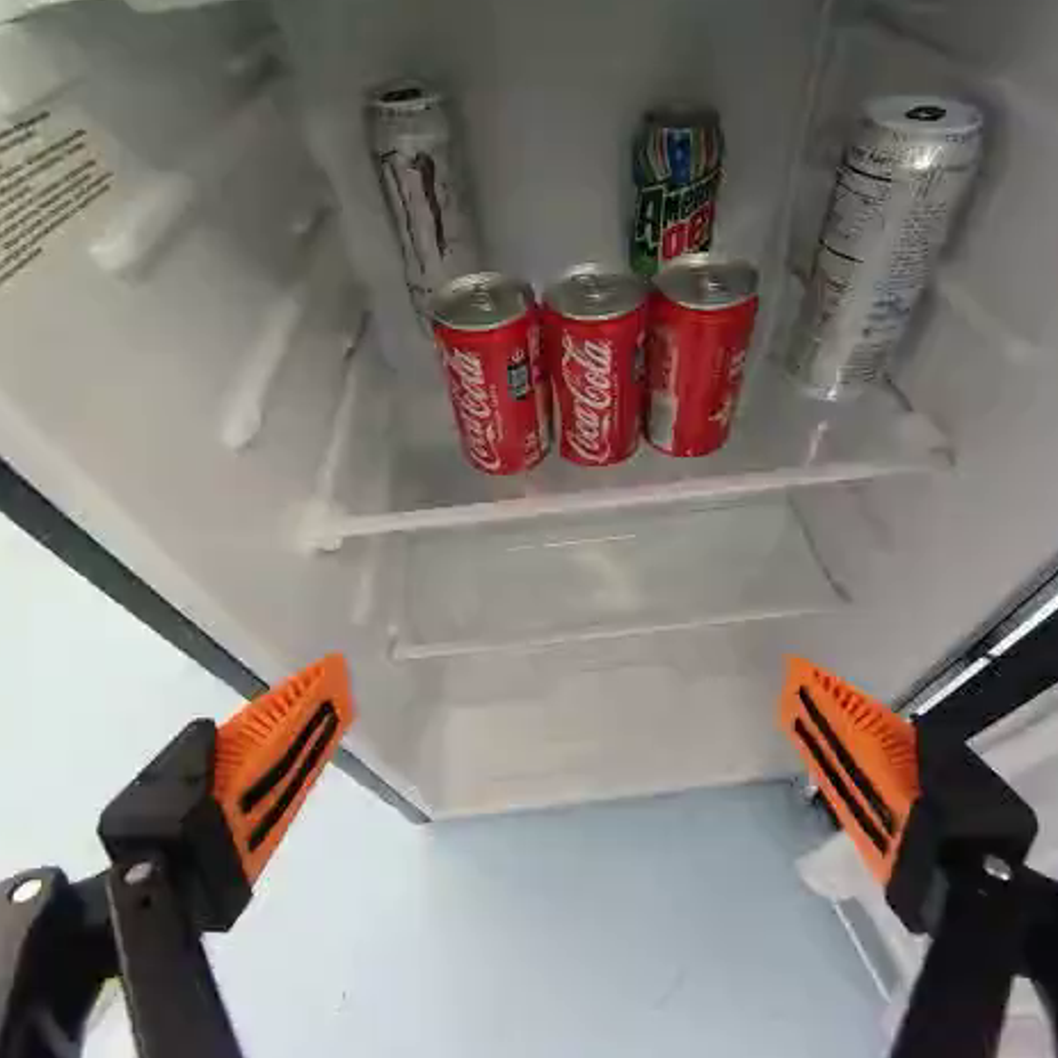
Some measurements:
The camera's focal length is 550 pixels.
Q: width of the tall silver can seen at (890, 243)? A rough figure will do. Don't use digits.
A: sixty-three millimetres
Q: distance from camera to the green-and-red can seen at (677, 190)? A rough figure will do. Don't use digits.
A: three hundred eighty-eight millimetres
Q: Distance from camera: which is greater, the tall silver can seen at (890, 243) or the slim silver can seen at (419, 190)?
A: the slim silver can
